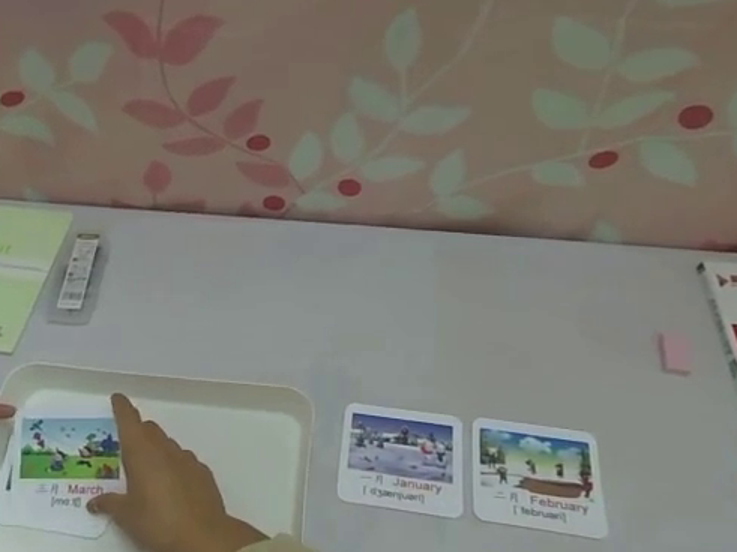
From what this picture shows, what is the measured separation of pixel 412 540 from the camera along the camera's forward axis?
0.557 m

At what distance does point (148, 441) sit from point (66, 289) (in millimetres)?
245

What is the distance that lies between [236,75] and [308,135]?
11.3cm

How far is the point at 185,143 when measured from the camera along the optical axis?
68.4 centimetres

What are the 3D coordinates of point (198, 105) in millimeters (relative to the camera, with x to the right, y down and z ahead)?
(-153, -173, 631)

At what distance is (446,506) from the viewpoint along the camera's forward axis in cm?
58.0

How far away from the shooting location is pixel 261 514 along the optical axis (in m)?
0.544

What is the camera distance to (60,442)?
0.531 meters

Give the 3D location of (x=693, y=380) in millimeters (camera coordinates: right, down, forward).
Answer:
(275, 103, 692)

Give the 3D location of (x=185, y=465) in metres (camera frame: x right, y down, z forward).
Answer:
(-0.132, 0.154, 0.493)

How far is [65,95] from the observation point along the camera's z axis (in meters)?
0.642

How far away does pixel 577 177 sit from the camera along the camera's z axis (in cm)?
75.0

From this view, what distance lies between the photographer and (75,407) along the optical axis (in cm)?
54.5

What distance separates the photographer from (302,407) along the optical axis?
599 millimetres
